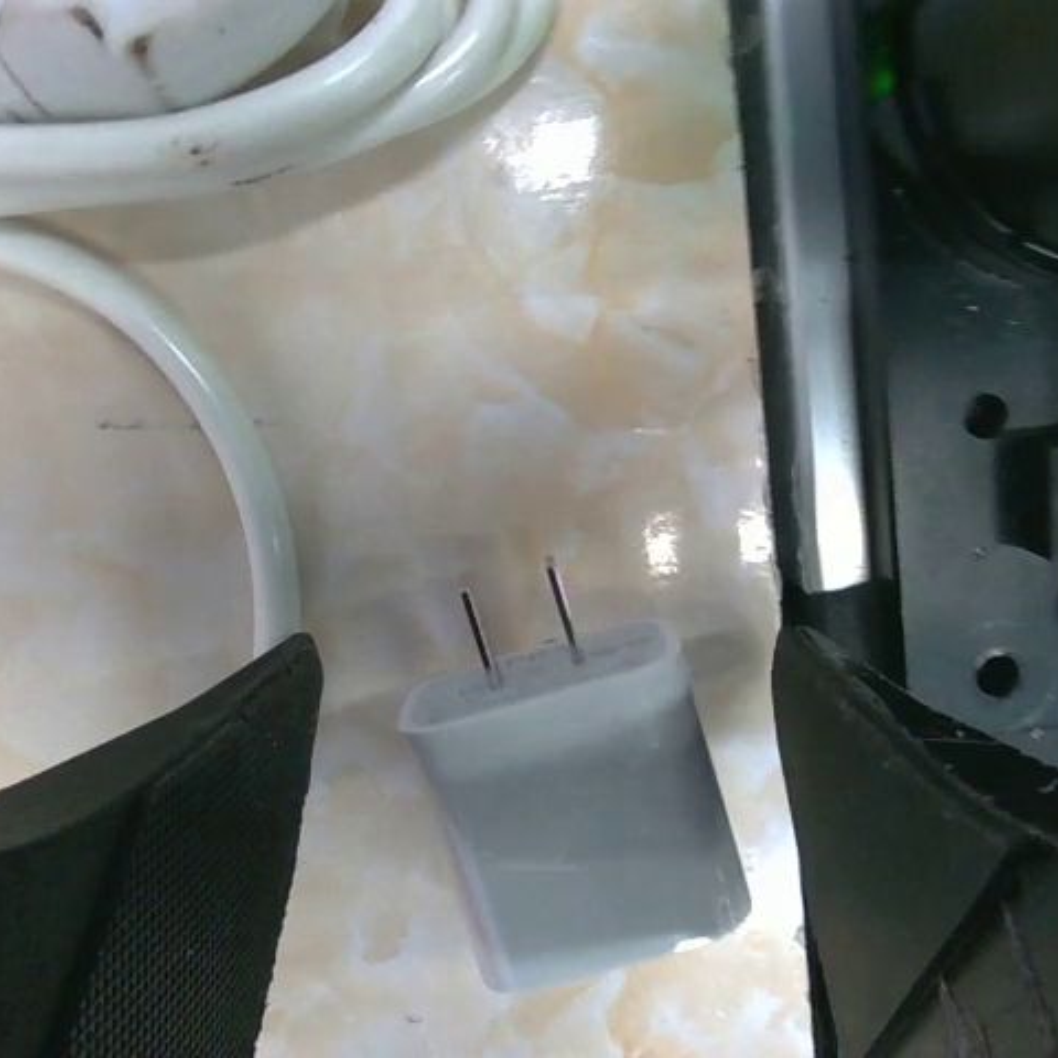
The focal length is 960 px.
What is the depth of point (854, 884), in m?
0.11
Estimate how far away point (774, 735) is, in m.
0.16
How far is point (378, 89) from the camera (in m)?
0.12
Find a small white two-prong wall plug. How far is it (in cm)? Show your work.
Pixel: (558, 737)
Edges: (444, 812), (699, 727)
Span in the image = √((699 − 444)² + (812 − 727)²) = 269 px
Actual span ≈ 3.8 cm
Depth = focal length × actual span ÷ span in the image = 960 × 3.8 ÷ 269 = 13.6 cm
